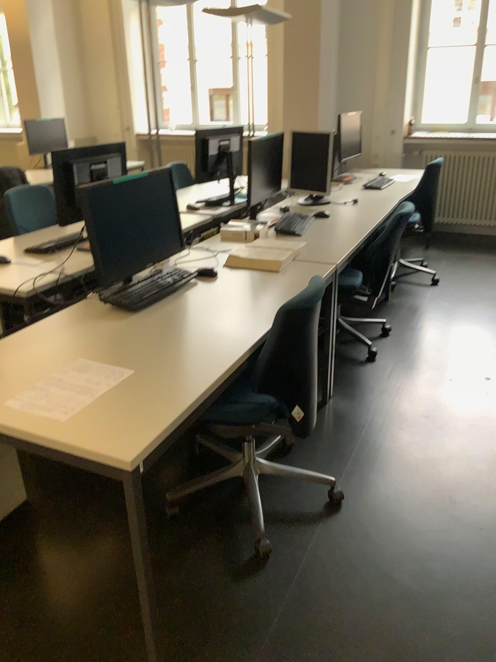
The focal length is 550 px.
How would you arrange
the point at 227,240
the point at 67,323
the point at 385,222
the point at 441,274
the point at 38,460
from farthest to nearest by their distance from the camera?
the point at 441,274 > the point at 385,222 > the point at 227,240 > the point at 38,460 > the point at 67,323

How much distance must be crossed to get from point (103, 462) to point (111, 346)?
637 millimetres

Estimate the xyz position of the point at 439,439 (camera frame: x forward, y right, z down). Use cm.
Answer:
(254, 89, 53)

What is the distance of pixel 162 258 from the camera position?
7.64 feet

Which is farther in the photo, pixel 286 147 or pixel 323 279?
pixel 286 147

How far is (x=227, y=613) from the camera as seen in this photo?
1.72 metres

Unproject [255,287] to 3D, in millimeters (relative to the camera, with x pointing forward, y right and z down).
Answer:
(2375, 38, -158)

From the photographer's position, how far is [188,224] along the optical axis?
3.66 meters

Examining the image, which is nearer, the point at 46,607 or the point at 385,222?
the point at 46,607

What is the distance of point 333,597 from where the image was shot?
5.73 ft

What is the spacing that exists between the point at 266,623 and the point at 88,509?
85cm

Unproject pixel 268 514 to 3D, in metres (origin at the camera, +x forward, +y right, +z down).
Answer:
(2.11, 0.08, 0.73)

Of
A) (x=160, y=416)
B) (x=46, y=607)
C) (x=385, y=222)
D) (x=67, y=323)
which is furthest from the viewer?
(x=385, y=222)

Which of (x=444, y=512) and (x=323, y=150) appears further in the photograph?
(x=323, y=150)

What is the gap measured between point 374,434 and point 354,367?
0.69 m

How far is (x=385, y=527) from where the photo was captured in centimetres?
203

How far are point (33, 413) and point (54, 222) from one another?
247 centimetres

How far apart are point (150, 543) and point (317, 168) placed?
9.40 feet

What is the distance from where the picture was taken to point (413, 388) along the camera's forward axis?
2.99m

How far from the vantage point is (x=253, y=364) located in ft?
5.94

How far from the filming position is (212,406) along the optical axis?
2025mm

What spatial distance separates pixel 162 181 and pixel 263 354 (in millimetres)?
928

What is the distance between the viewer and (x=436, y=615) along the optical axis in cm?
168
